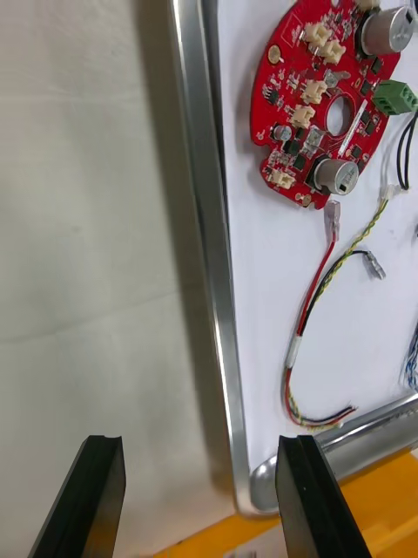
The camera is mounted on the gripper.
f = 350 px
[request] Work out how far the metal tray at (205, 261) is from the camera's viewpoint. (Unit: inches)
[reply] Around 6.3 inches.
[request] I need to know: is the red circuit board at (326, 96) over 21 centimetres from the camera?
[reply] no
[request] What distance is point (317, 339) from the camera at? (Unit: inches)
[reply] Estimated at 9.0 inches.
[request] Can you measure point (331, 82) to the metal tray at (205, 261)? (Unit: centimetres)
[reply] Estimated: 10.2 centimetres.
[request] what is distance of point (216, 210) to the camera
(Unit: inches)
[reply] 6.0 inches.
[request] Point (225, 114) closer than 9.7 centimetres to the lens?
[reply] no
